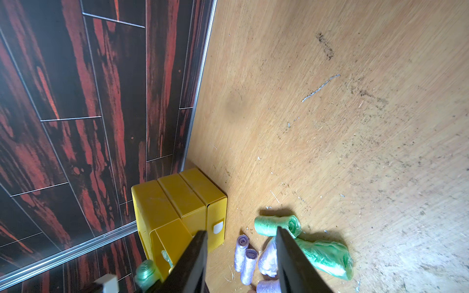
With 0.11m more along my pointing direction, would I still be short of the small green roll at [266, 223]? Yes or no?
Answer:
yes
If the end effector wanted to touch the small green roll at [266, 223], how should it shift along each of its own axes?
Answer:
61mm right / 216mm down / 189mm forward
